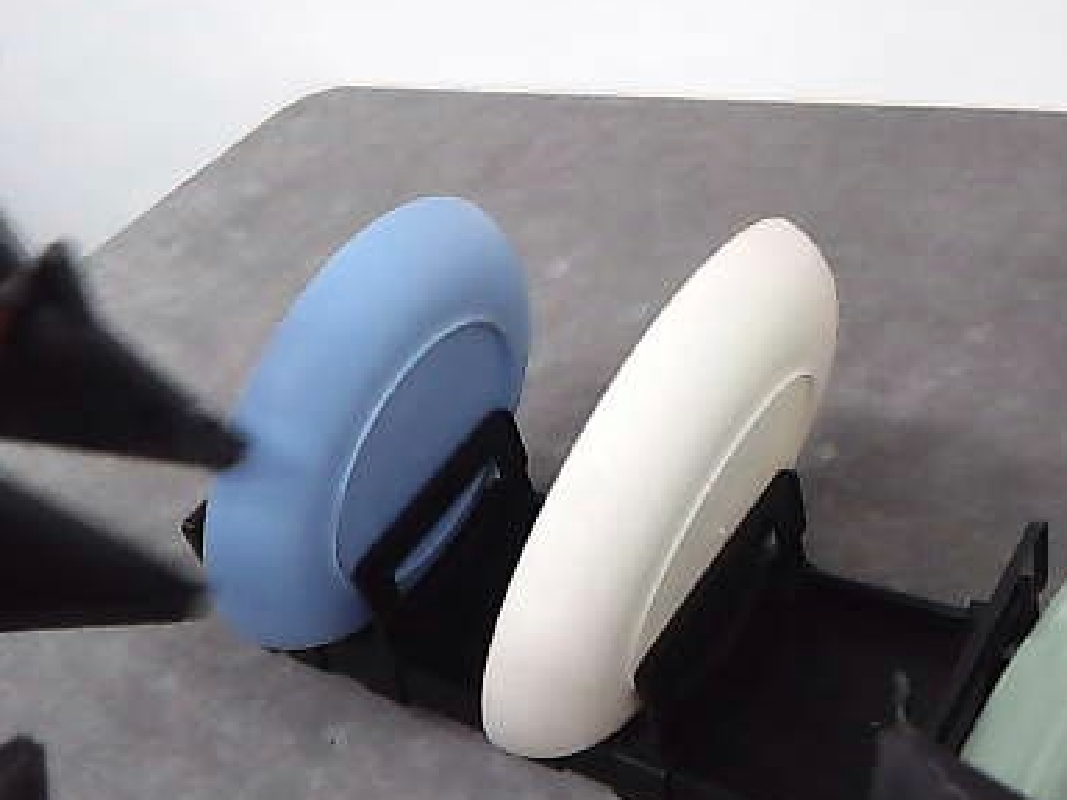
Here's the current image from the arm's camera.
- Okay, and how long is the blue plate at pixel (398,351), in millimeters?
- 186 mm
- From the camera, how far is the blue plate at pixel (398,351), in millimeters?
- 454 mm
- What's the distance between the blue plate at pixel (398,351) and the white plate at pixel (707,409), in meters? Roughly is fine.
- 0.14 m
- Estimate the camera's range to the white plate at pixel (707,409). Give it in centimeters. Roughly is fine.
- 36 cm
